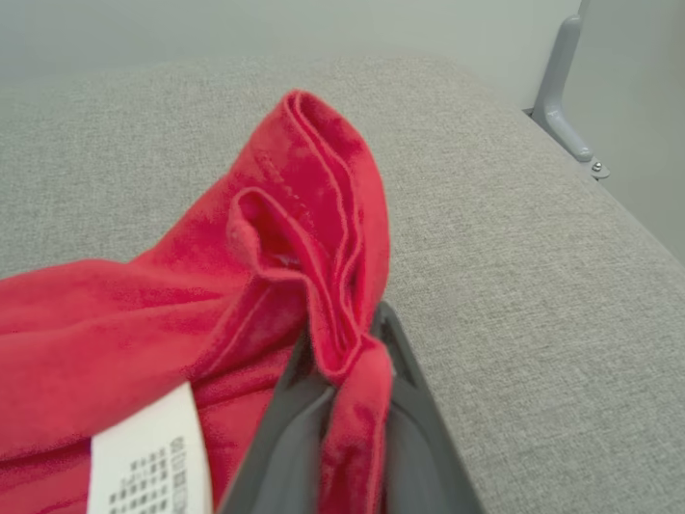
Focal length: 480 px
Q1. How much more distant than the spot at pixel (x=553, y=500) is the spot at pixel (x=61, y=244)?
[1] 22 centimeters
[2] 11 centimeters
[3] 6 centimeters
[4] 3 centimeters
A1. 3

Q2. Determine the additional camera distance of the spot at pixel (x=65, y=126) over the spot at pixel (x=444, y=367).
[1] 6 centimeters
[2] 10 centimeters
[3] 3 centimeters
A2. 2

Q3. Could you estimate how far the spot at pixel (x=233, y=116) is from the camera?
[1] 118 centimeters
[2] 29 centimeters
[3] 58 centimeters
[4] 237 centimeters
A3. 2

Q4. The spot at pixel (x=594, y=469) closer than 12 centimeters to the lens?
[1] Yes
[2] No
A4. 2

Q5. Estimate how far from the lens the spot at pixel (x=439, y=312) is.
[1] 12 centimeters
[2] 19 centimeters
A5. 2

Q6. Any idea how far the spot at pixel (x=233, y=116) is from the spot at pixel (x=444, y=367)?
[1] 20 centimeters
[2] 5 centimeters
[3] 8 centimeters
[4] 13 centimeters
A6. 1

